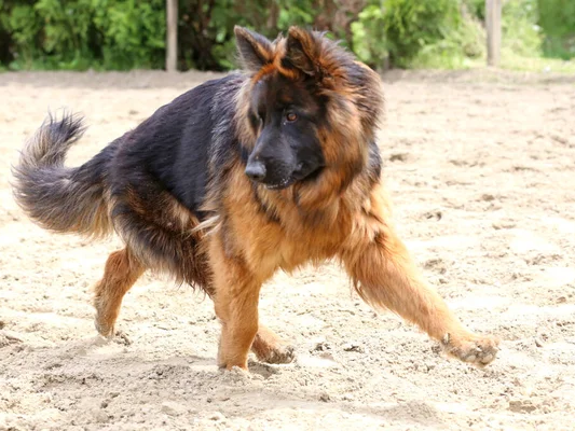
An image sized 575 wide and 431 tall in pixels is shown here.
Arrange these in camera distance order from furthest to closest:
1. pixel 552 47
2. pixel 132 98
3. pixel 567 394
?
1. pixel 552 47
2. pixel 132 98
3. pixel 567 394

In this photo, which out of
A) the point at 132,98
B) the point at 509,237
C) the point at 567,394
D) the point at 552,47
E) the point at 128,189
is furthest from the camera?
the point at 552,47

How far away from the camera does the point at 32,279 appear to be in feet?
18.5

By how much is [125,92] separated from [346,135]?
8.44 metres

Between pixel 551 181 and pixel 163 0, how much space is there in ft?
27.7

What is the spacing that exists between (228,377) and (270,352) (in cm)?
45

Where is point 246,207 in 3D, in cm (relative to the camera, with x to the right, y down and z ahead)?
(-19, -4, 412)

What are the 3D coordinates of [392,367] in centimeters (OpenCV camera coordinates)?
(49, 72, 426)

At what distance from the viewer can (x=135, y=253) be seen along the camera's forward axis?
4822mm

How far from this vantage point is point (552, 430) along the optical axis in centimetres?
343

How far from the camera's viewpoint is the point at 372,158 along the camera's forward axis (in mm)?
4132

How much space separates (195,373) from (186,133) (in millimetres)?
1238

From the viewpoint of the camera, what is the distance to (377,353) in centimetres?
443

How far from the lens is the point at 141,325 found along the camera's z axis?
16.8ft

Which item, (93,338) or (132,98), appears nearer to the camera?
(93,338)

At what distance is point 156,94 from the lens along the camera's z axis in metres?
11.5

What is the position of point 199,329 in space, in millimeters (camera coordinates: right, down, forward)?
(-490, 631, 5032)

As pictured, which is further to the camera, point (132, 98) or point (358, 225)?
point (132, 98)

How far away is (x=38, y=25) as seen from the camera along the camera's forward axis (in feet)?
48.7

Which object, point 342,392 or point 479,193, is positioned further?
point 479,193

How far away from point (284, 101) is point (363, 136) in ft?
1.27

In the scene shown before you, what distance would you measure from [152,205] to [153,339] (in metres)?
0.72

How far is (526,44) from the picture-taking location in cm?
1496
